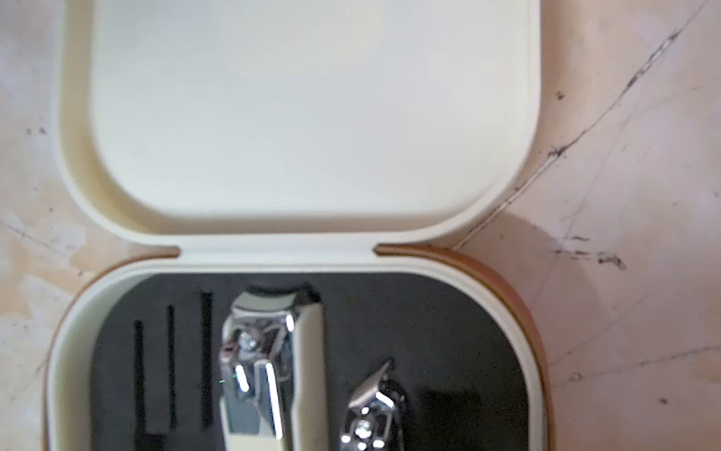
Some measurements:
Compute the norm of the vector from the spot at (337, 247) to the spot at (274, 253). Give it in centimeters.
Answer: 1.4 centimeters
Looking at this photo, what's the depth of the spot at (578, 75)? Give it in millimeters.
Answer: 106 millimeters
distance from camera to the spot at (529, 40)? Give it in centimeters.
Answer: 10.8 centimeters
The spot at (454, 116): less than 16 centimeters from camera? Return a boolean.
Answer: True
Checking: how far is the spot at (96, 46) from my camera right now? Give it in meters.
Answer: 0.141 meters
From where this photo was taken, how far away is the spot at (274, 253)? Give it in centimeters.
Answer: 11.4 centimeters
